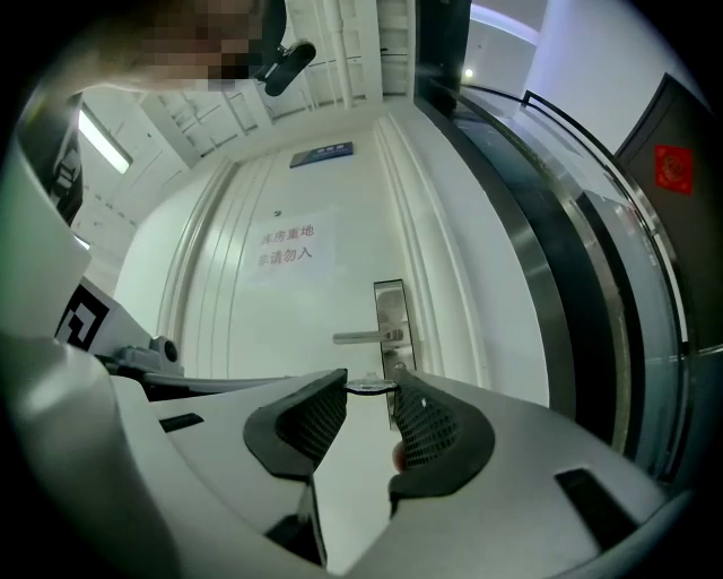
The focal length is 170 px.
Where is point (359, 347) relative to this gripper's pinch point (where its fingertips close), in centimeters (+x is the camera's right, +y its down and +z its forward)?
(-0.3, 7.6, 24.7)

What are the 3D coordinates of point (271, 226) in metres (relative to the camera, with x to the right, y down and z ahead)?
(-0.301, -0.198, 0.497)

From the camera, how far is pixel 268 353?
0.365 m

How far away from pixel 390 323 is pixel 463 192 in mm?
435

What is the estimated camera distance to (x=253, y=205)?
0.552m

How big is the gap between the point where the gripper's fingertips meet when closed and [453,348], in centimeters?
26.0

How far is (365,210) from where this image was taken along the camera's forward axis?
47.3cm

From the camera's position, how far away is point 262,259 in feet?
1.499

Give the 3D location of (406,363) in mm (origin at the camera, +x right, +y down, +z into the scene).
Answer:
(84, 153, 322)

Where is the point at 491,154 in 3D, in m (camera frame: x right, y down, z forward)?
(0.410, -0.429, 0.384)

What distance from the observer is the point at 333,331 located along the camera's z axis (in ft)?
1.216

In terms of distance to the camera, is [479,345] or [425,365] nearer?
[479,345]

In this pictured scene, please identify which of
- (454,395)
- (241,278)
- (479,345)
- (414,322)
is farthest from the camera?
(241,278)

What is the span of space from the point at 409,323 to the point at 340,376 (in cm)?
27.8

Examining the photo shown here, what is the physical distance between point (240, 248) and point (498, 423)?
0.666 meters

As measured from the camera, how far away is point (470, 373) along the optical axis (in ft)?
0.865

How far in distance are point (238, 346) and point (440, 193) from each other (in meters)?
0.689

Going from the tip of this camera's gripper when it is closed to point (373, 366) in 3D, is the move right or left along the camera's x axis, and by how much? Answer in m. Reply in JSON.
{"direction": "right", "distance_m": 0.026}

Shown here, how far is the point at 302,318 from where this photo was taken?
1.270 feet

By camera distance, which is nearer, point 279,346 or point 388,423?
point 388,423

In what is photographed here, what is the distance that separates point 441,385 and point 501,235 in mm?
467

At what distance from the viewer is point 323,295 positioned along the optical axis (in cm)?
40.1

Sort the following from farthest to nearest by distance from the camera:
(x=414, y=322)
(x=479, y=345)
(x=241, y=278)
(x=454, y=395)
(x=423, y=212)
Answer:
1. (x=241, y=278)
2. (x=423, y=212)
3. (x=414, y=322)
4. (x=479, y=345)
5. (x=454, y=395)

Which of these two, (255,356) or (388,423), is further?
(255,356)

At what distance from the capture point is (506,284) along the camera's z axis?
0.324m

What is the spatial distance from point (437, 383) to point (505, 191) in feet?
1.714

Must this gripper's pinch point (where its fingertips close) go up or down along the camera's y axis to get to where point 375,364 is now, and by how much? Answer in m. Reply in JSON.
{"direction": "down", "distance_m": 0.108}
